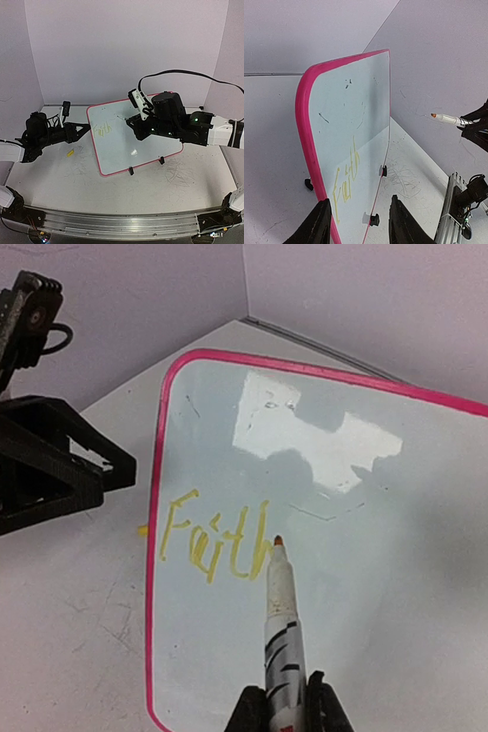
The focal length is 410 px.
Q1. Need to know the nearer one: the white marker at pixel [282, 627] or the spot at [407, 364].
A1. I'd say the white marker at pixel [282, 627].

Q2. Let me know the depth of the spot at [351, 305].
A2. The depth is 63.6 cm.

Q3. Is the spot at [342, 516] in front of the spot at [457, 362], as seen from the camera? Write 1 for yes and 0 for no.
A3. 1

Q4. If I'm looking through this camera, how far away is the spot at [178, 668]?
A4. Estimated at 26.4 cm.

